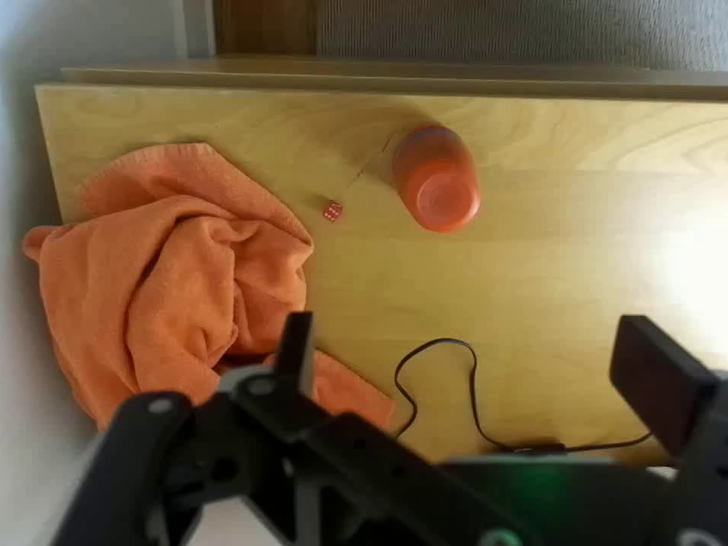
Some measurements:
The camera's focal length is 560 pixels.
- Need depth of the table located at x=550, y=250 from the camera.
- 58.6 cm
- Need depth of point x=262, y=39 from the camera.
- 123.0 cm
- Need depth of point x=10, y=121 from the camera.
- 58.1 cm
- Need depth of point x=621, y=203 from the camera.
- 56.3 cm
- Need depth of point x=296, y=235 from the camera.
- 56.8 cm
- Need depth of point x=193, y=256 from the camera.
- 51.3 cm
